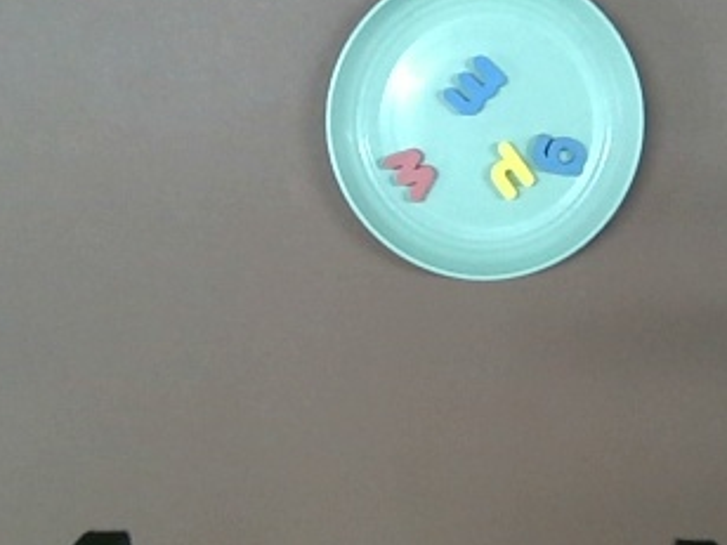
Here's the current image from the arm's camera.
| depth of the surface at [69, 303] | 65.0 cm |
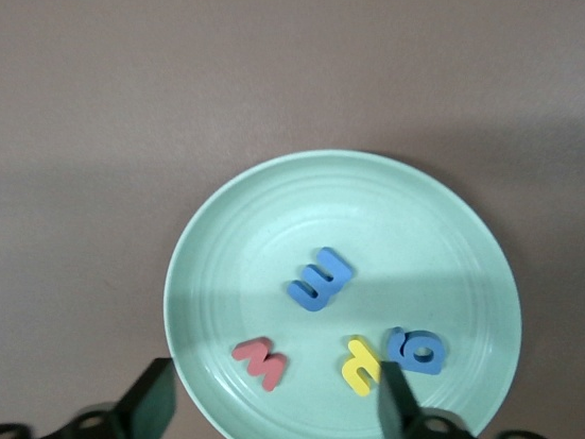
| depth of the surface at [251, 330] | 26.1 cm |
